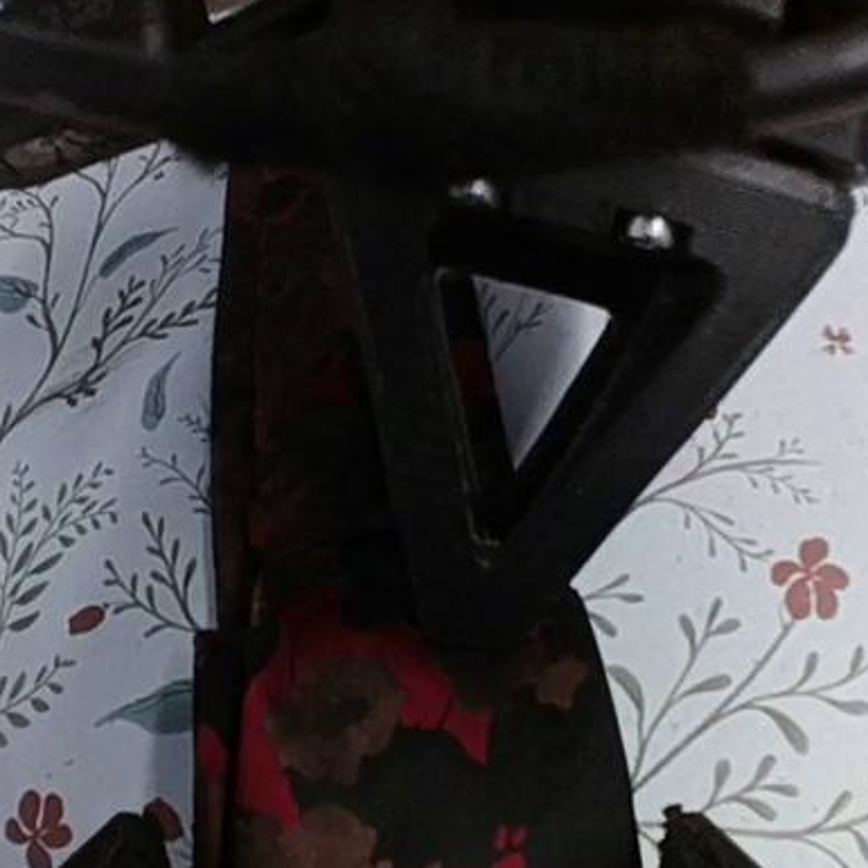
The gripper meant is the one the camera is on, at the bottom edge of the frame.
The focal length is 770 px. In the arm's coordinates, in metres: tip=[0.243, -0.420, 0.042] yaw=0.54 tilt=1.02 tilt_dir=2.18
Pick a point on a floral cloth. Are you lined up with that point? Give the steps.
Floral cloth: at (866, 630)
Going straight down, the gripper lands at: (408, 856)
Offset right in the image ≈ 0.090 m
Offset up in the image ≈ 0.038 m
Image right, in the arm's axes = (cos(yaw), sin(yaw)) = (cos(0.54), sin(0.54)) = (0.858, 0.514)
Image up, in the arm's axes = (-sin(yaw), cos(yaw)) = (-0.514, 0.858)
Move = offset right * image right + offset up * image up = 0.090 * (0.858, 0.514) + 0.038 * (-0.514, 0.858) = (0.058, 0.079) m
New position = tip + move = (0.243, -0.420) + (0.058, 0.079) = (0.301, -0.341) m
Length of the move = sqrt(0.058^2 + 0.079^2) = 0.098 m
Lined up (within 0.02 m)? 0.098 >= 0.02, so no
